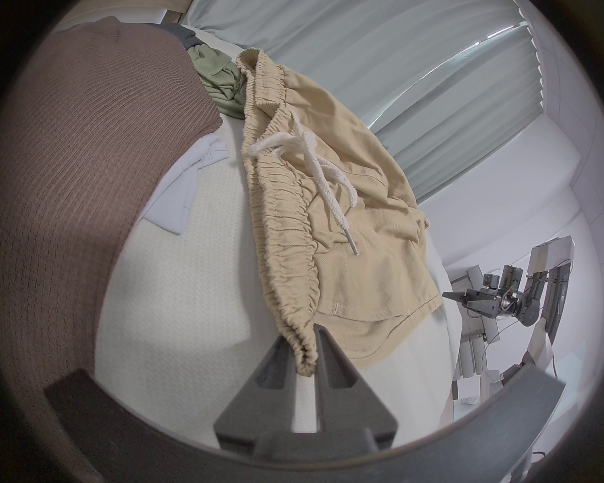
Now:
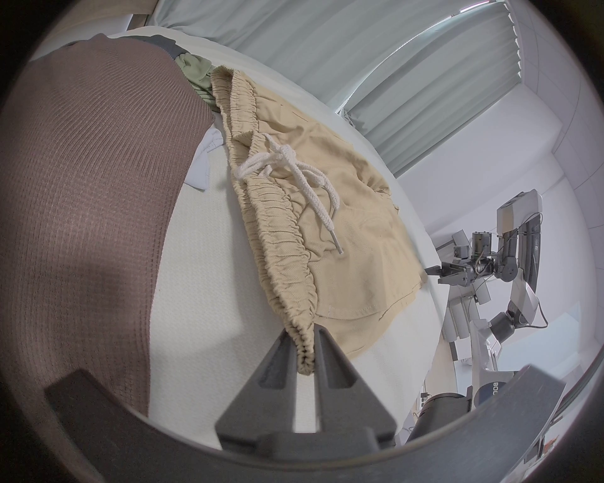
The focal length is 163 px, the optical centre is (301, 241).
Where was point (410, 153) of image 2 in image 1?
[432, 182]
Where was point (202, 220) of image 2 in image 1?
[164, 293]
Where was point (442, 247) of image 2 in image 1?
[456, 281]
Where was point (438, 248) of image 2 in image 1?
[452, 282]
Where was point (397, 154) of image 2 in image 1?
[419, 182]
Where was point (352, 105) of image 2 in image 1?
[378, 128]
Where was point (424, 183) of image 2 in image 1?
[444, 213]
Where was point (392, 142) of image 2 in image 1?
[415, 169]
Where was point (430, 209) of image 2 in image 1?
[447, 240]
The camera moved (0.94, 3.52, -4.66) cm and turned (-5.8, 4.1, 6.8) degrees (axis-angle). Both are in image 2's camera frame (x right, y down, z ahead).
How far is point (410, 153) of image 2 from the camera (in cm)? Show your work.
Same point in image 1: (432, 182)
Lens distortion: too large to triangulate
Estimated depth: about 158.4 cm
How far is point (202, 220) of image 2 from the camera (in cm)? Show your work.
Same point in image 1: (164, 293)
Lens distortion: too large to triangulate
Estimated depth: about 9.5 cm
